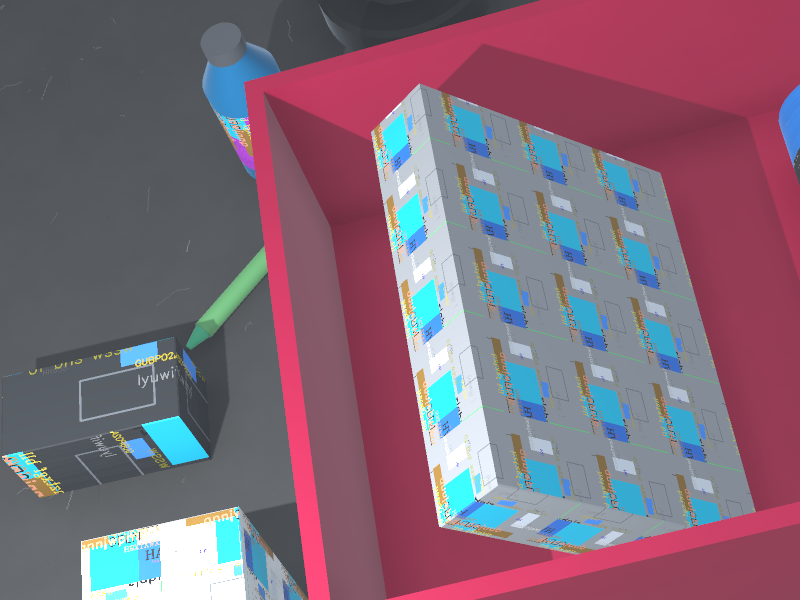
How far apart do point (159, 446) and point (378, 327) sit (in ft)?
0.58

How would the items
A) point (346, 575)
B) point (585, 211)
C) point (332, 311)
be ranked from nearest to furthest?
point (346, 575)
point (585, 211)
point (332, 311)

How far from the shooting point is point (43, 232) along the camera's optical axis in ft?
4.61

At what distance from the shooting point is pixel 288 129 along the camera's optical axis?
123.5 cm

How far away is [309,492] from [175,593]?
9.5 cm

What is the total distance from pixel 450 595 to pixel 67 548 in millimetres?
375

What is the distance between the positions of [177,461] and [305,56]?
1.185ft

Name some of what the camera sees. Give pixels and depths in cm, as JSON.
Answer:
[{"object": "box", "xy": [105, 418], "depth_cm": 122.0}]

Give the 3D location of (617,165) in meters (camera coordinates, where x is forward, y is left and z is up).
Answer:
(1.221, -0.147, 0.091)

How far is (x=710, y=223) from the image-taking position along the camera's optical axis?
1259 mm

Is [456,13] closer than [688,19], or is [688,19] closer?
[688,19]

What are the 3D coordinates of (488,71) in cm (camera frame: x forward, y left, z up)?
(121.4, -5.9, 15.4)

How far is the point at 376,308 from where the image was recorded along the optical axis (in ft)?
4.23

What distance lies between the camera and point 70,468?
124.8 cm

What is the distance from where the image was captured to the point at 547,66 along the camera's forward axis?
3.998 feet

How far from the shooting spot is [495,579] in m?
0.98

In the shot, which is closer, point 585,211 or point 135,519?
point 585,211

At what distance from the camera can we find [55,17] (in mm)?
1521
